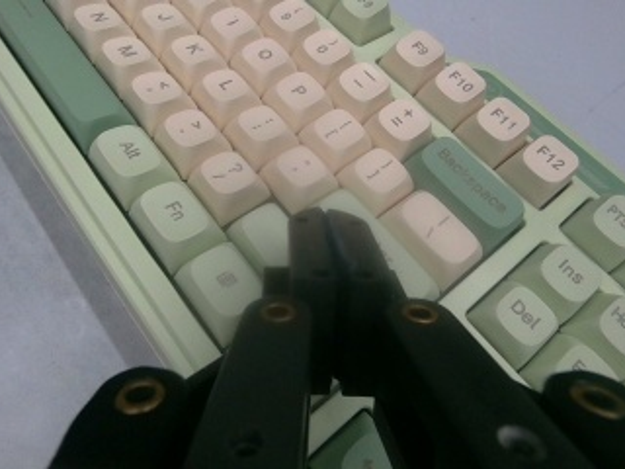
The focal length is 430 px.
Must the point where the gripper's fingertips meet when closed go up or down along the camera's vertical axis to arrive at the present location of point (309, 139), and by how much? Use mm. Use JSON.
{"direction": "up", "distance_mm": 36}

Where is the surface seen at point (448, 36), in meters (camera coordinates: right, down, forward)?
(0.071, -0.105, 0.227)

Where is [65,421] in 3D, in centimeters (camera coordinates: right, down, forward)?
(-6.3, 4.8, 10.5)

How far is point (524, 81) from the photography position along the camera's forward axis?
220 mm

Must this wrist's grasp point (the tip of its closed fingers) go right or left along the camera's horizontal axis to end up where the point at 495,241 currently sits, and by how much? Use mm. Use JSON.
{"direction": "right", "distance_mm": 50}

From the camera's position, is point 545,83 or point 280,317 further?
point 545,83

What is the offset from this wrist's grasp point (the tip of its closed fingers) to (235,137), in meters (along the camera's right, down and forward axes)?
(-0.026, -0.036, 0.014)

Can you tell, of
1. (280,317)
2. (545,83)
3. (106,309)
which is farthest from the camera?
(545,83)

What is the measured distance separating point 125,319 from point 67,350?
17mm

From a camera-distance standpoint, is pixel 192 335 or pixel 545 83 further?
pixel 545 83

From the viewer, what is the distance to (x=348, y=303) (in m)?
0.076

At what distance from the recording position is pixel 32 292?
0.118 meters

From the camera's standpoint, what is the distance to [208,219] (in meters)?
0.110

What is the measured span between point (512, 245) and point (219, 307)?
0.088 metres

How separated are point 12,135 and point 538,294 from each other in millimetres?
174

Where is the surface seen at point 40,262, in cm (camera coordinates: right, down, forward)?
(-8.2, 0.9, 12.3)

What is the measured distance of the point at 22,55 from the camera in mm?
130

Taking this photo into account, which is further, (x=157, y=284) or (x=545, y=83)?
(x=545, y=83)

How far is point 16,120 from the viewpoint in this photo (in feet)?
0.405

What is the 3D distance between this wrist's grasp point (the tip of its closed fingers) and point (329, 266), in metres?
0.033

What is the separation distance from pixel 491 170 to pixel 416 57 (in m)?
0.047

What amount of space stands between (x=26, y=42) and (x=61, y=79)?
2.0cm

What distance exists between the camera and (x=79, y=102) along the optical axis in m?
0.120

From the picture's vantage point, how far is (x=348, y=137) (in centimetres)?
13.1

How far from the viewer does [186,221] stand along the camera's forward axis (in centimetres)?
10.8

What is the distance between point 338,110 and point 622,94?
187mm

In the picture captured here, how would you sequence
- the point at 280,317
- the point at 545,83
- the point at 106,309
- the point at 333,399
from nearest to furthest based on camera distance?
the point at 280,317 < the point at 333,399 < the point at 106,309 < the point at 545,83
